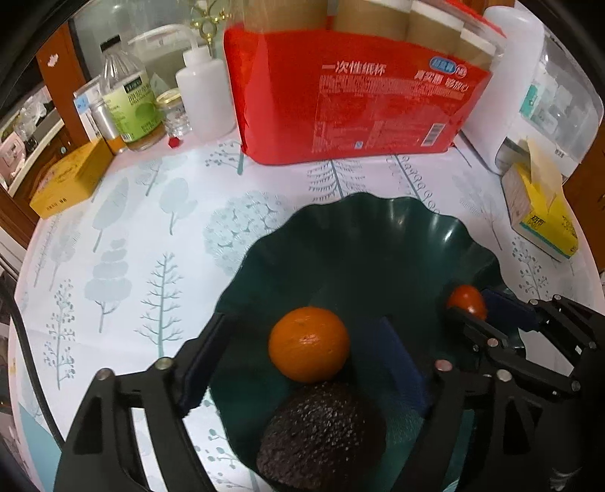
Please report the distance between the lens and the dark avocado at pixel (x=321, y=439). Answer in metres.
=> Depth: 0.08 metres.
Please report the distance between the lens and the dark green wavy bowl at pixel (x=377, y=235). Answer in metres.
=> Depth: 0.18 metres.
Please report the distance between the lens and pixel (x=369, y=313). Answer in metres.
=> Depth: 0.16 metres.
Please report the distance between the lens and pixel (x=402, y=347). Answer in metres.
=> Depth: 0.08 metres.
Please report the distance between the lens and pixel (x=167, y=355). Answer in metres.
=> Depth: 0.14 metres.
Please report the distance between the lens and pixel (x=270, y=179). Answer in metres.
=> Depth: 0.23 metres.
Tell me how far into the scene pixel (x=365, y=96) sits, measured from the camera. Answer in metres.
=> About 0.16 metres from the camera.
